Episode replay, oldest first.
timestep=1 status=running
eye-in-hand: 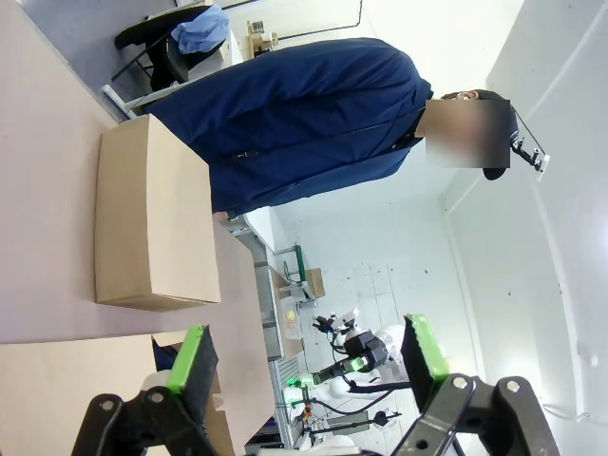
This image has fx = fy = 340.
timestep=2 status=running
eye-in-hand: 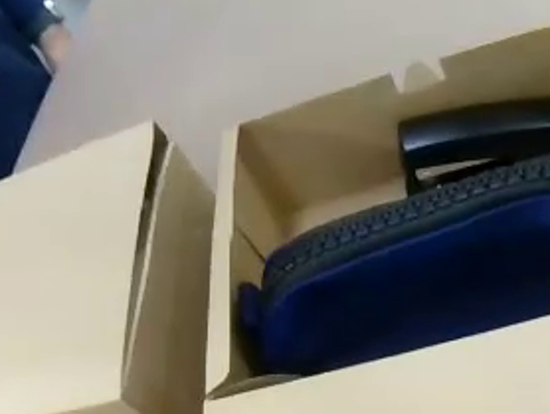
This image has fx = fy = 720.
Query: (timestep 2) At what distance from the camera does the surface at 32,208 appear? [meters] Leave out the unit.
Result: 0.43
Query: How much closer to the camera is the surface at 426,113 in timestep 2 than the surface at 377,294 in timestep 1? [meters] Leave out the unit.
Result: 3.07
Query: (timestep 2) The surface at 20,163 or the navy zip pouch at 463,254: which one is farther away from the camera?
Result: surface at 20,163
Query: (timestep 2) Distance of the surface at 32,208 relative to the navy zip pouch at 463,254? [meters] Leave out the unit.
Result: 0.27
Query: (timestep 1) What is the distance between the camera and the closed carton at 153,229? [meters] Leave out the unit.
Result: 0.37
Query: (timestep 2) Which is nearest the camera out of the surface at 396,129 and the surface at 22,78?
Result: surface at 396,129
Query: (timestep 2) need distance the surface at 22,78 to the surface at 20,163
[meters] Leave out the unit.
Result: 0.13
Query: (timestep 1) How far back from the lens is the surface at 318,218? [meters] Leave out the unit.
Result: 3.87
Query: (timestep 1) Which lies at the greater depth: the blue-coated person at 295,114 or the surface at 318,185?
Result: surface at 318,185
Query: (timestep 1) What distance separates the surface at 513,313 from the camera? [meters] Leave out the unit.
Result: 2.46
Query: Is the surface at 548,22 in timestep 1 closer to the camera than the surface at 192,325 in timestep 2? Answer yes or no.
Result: No.
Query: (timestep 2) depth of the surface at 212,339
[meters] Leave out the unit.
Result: 0.32
